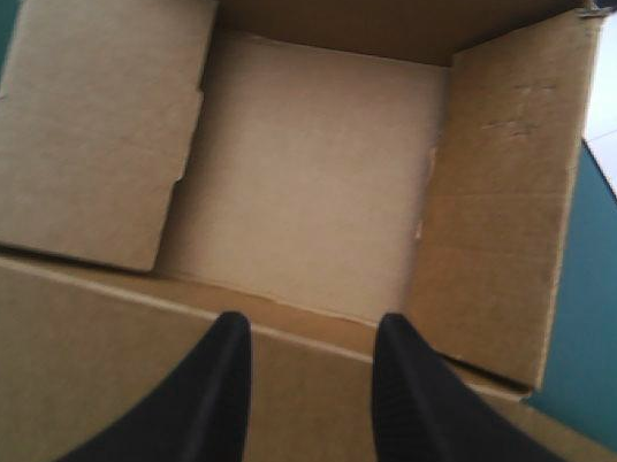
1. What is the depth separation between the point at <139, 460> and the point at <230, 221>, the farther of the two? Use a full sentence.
The depth offset of the point at <230, 221> relative to the point at <139, 460> is 299 mm.
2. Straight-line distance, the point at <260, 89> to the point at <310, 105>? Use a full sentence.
The vector from the point at <260, 89> to the point at <310, 105> has a length of 36 mm.
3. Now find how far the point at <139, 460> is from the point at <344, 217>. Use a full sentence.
The point at <139, 460> lies at a distance from the point at <344, 217> of about 295 mm.
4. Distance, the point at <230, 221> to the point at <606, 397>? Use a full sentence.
Taking depth into account, the point at <230, 221> and the point at <606, 397> are 245 mm apart.
